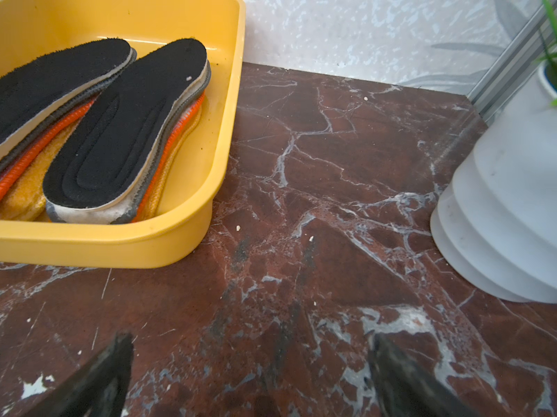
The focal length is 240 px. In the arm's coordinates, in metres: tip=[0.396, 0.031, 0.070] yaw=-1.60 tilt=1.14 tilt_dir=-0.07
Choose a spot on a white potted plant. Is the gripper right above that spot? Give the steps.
White potted plant: at (510, 222)
Where the gripper would land: (241, 365)
Error right in the image ≈ 0.156 m
Error up in the image ≈ 0.063 m
Image right, in the arm's axes = (cos(yaw), sin(yaw)) = (cos(-1.60), sin(-1.60)) = (-0.029, -1.000)
Image up, in the arm's axes = (-sin(yaw), cos(yaw)) = (1.000, -0.029)
Move = error right × image right + error up × image up = 0.156 × (-0.029, -1.000) + 0.063 × (1.000, -0.029) = (0.058, -0.158) m
Target = tip + move = (0.396, 0.031) + (0.058, -0.158) = (0.454, -0.127) m
Distance to move = √(0.058² + (-0.158)²) = 0.168 m
Lined up (within 0.02 m)? 0.168 ≥ 0.02, so no
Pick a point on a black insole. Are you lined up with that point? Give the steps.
Black insole: at (99, 161)
Where the gripper would land: (241, 365)
Error right in the image ≈ -0.110 m
Error up in the image ≈ 0.115 m
Image right, in the arm's axes = (cos(yaw), sin(yaw)) = (cos(-1.60), sin(-1.60)) = (-0.029, -1.000)
Image up, in the arm's axes = (-sin(yaw), cos(yaw)) = (1.000, -0.029)
Move = error right × image right + error up × image up = -0.110 × (-0.029, -1.000) + 0.115 × (1.000, -0.029) = (0.118, 0.107) m
Target = tip + move = (0.396, 0.031) + (0.118, 0.107) = (0.514, 0.138) m
Distance to move = √(0.118² + 0.107²) = 0.159 m
Lined up (within 0.02 m)? 0.159 ≥ 0.02, so no
